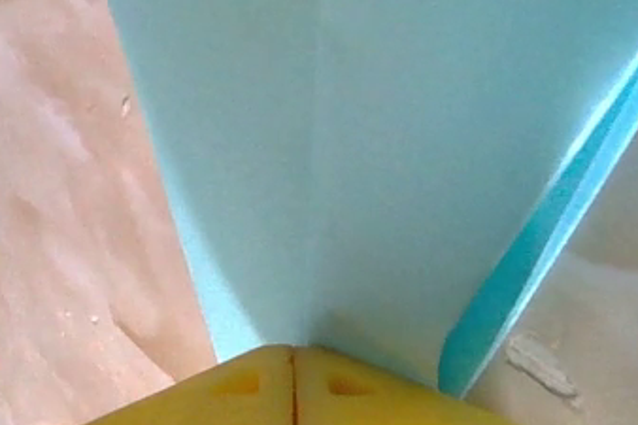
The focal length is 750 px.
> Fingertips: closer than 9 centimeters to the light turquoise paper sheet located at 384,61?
Yep.
